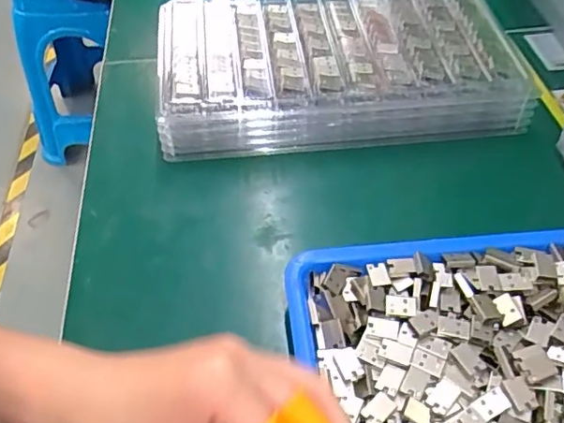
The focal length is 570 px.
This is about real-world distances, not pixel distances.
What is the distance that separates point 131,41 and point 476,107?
344 mm

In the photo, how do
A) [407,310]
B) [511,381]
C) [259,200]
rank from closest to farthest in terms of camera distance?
[511,381], [407,310], [259,200]

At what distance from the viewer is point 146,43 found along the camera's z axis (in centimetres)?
56.7

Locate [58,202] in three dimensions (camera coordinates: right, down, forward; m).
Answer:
(-0.587, -0.023, 1.470)

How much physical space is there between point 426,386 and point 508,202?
214 millimetres

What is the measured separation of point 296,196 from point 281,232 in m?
0.044

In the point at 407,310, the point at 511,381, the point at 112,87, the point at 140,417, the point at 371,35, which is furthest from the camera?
the point at 112,87

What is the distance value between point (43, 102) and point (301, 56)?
114.4 centimetres

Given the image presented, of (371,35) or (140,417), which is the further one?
(371,35)

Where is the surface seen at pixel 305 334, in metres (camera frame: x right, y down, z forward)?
(0.014, 0.074, 0.337)

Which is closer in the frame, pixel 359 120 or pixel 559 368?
pixel 559 368

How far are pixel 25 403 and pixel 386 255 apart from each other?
0.226m

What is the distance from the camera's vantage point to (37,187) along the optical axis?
1.551 metres

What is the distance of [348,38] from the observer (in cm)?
50.0

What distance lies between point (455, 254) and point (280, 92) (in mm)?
186

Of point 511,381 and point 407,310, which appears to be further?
point 407,310

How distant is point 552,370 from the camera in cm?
31.3

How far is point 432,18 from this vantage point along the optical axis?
1.682 ft

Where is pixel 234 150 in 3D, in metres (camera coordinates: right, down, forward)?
(-0.038, -0.049, 0.459)

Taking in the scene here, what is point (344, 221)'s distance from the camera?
456 mm

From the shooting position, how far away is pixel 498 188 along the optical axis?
0.471 m

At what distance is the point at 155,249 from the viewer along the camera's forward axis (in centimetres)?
39.8

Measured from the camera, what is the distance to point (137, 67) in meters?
0.557
